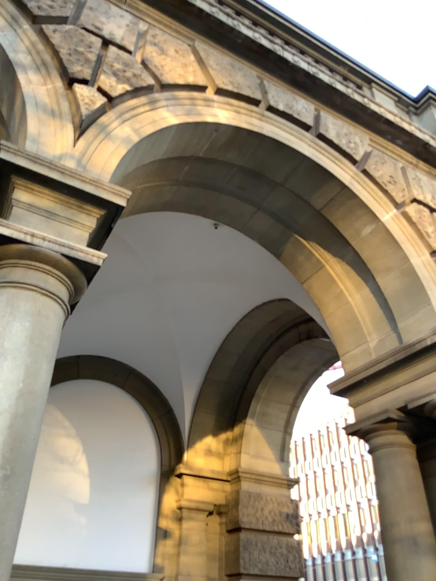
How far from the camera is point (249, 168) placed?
394 centimetres

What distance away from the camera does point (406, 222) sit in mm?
3941

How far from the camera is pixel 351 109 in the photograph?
14.2 ft

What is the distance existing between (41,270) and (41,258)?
0.05m

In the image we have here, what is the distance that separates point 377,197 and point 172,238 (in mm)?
1966

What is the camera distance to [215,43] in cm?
385

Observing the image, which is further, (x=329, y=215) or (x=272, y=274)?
(x=272, y=274)

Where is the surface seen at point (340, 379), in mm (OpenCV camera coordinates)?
(1078, 824, 4199)

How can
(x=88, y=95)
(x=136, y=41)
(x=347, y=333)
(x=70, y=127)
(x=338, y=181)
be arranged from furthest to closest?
(x=347, y=333), (x=338, y=181), (x=136, y=41), (x=88, y=95), (x=70, y=127)

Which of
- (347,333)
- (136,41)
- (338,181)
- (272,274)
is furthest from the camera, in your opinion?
(272,274)

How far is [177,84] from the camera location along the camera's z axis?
131 inches

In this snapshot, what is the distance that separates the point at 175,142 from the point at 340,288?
78.2 inches

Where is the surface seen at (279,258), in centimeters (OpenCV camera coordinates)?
(60, -25, 467)

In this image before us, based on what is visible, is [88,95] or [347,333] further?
[347,333]

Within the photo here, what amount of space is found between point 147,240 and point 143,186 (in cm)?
132

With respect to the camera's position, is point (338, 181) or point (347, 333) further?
point (347, 333)

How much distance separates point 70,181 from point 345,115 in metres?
2.92

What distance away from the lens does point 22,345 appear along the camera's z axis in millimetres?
1858

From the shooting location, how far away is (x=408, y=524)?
3.33 metres

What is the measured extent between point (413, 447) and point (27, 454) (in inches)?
113

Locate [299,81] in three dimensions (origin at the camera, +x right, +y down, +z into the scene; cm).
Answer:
(70, -173, 410)

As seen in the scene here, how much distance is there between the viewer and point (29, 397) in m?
1.79

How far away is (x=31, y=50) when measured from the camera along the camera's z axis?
9.14ft
